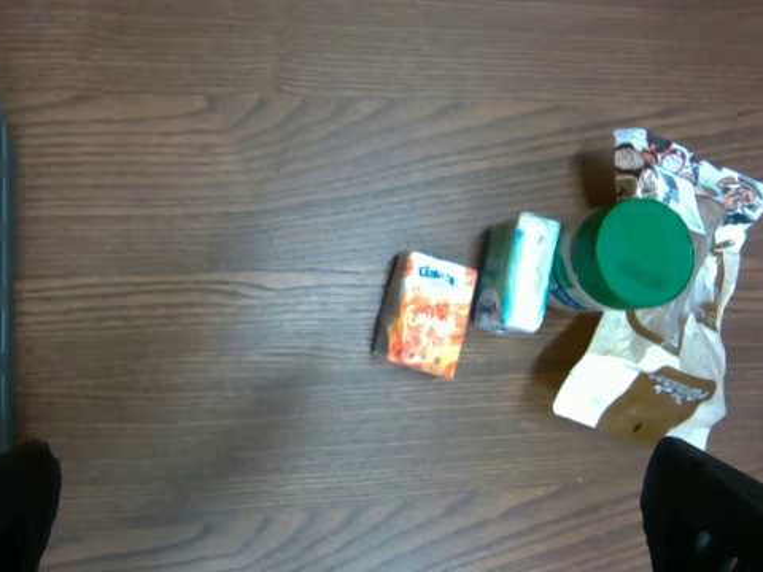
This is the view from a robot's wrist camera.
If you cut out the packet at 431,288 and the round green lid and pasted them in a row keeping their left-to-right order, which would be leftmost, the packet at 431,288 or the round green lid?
the packet
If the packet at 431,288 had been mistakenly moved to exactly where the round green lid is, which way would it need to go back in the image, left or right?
left
